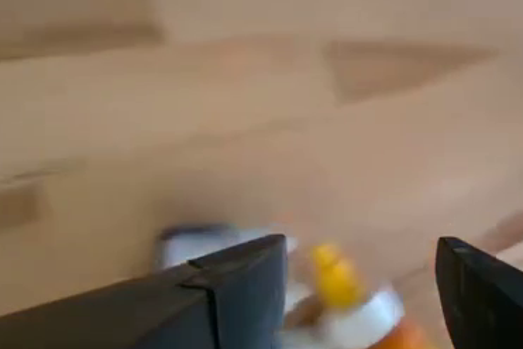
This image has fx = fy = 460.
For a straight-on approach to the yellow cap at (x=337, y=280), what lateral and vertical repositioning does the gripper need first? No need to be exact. 1 cm to the left, then 5 cm down.
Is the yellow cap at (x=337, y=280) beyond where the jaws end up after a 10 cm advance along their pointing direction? Nope.
